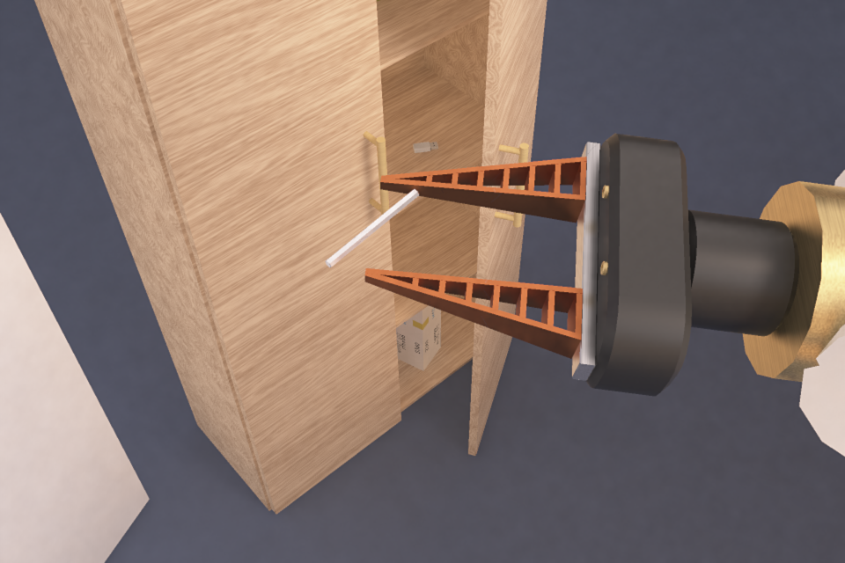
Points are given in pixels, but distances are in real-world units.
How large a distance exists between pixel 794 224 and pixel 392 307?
1073 mm

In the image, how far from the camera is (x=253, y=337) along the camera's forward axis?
1.201m

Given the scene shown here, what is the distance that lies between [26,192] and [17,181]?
1.90 inches

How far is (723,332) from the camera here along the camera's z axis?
5.829 feet

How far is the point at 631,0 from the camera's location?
2.539 m

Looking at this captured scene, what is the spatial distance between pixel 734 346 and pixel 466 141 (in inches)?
29.12

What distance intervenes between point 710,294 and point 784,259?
0.030 metres

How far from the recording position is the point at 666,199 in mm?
337

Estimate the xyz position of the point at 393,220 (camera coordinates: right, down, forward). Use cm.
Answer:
(-5.1, -11.0, 162.5)

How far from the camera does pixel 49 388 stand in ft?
3.970

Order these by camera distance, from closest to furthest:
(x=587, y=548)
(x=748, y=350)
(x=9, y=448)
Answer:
(x=748, y=350), (x=9, y=448), (x=587, y=548)

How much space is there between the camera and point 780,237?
337 millimetres

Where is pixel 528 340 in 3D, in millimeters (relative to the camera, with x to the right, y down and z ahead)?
(40, 22, 340)

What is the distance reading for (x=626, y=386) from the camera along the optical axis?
0.332 m

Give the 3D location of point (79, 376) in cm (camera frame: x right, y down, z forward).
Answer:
(-47.9, 13.2, 126.3)

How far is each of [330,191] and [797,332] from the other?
0.853 m

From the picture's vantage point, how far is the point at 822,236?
0.318 meters

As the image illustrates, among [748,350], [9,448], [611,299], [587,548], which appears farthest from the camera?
[587,548]

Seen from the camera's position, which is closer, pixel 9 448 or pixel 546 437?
pixel 9 448

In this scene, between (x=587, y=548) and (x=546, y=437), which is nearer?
(x=587, y=548)

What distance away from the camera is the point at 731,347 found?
1.754 metres

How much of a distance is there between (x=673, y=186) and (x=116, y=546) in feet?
4.582
